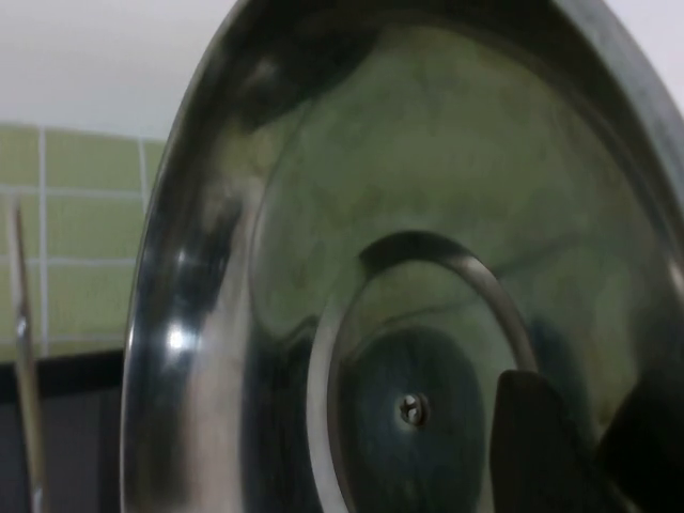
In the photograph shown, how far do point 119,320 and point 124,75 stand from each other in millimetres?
163

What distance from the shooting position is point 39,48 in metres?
0.375

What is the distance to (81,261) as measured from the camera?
0.344 metres

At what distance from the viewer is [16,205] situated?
349 mm

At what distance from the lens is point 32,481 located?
0.907ft

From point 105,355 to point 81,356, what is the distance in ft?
0.034

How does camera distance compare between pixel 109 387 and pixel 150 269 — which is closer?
pixel 150 269

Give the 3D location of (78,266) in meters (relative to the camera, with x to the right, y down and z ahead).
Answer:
(-0.136, 0.001, 0.341)

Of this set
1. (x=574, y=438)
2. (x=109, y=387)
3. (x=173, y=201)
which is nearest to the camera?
(x=574, y=438)

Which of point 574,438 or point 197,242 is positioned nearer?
point 574,438

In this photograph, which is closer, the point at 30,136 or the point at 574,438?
the point at 574,438

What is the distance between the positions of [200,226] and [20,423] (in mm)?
144

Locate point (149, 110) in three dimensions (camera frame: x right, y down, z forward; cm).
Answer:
(-12.2, -10.0, 41.8)

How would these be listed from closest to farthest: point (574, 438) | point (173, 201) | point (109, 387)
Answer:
1. point (574, 438)
2. point (173, 201)
3. point (109, 387)

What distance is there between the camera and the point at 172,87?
0.409 meters

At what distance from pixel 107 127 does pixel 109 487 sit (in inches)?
8.75

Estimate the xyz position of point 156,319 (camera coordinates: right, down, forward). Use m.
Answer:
(-0.061, 0.018, 0.216)

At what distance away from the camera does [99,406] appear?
0.304m

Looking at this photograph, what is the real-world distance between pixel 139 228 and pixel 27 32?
125mm

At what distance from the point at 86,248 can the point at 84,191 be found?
4.0 centimetres

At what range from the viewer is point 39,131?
0.383 m

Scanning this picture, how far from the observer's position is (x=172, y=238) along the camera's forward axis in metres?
0.217

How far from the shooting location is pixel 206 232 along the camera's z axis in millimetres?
217
